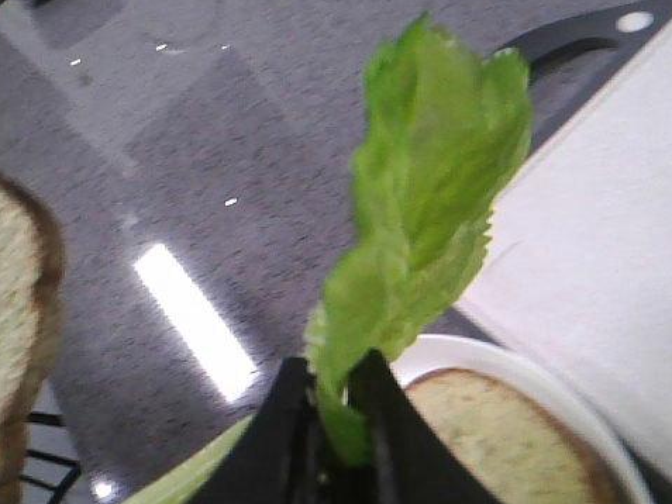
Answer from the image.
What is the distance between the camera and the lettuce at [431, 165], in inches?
~4.7 in
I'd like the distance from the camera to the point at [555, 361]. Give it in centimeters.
~29.9 cm
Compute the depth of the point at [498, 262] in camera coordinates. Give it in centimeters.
~34.0 cm
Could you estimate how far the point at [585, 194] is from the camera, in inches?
~13.4 in
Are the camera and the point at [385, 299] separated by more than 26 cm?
No
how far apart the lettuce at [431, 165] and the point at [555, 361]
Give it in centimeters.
~20.5 cm
